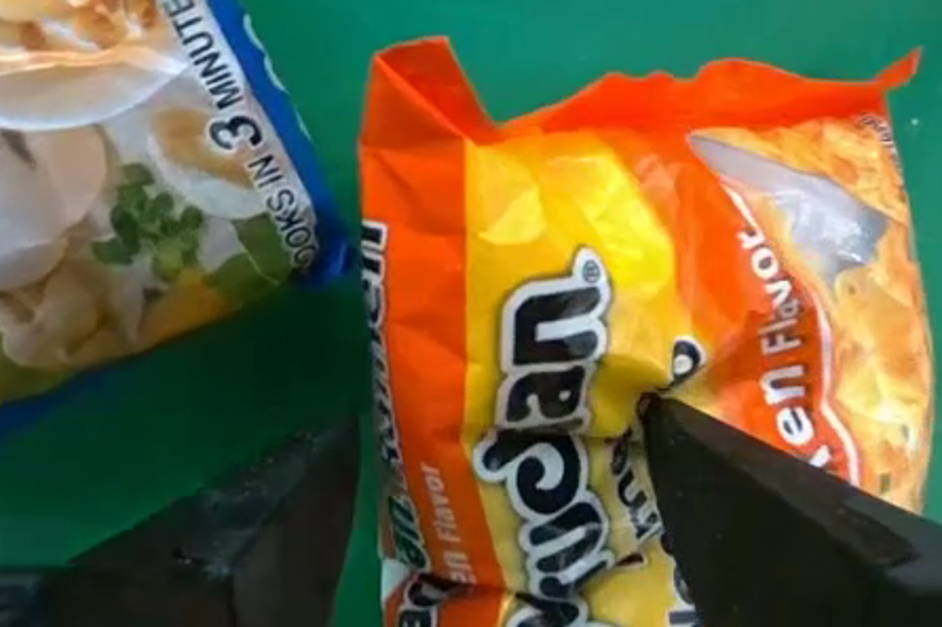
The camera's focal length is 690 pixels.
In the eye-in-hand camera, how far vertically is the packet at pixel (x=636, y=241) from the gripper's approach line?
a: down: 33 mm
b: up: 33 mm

b

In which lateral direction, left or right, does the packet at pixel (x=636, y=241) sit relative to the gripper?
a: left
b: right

b

